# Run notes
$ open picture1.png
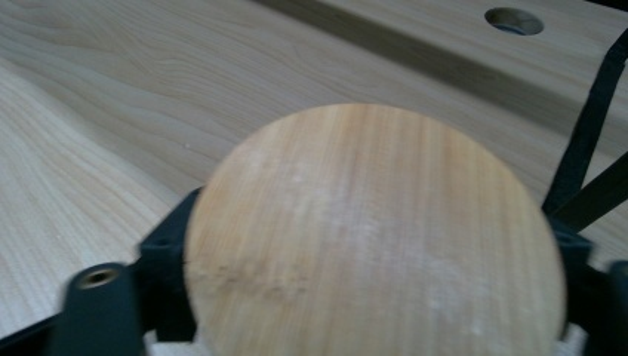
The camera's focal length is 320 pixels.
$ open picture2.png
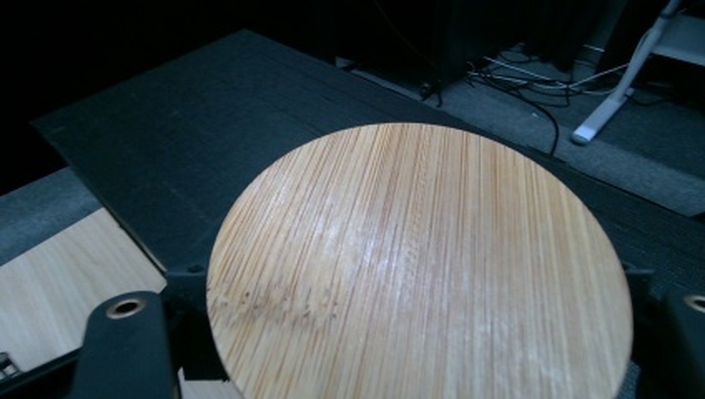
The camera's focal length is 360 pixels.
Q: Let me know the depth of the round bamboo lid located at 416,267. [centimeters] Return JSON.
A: {"value_cm": 6.8}
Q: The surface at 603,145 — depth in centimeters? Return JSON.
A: {"value_cm": 135.7}
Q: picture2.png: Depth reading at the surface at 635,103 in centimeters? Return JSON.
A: {"value_cm": 152.0}
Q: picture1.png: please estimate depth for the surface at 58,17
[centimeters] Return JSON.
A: {"value_cm": 30.2}
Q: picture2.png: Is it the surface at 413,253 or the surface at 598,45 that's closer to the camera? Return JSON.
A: {"value": "surface at 413,253"}
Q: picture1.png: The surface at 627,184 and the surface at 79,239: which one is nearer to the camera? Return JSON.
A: {"value": "surface at 627,184"}
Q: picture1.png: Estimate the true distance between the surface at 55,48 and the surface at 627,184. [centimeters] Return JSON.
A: {"value_cm": 38.2}
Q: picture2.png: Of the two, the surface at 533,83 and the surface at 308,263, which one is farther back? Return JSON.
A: {"value": "surface at 533,83"}
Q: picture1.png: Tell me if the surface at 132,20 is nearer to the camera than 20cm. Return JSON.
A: {"value": false}
